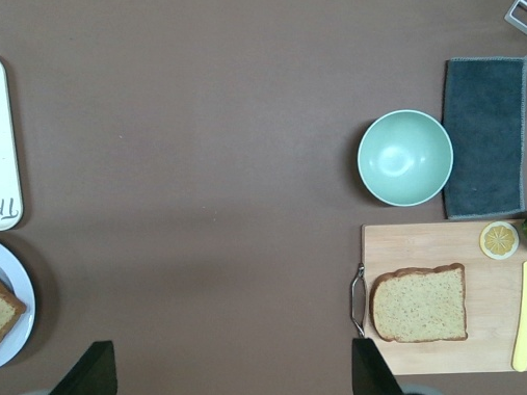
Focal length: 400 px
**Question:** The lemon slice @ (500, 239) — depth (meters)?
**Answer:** 0.603m

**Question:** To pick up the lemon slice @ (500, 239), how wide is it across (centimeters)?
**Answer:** 5.7cm

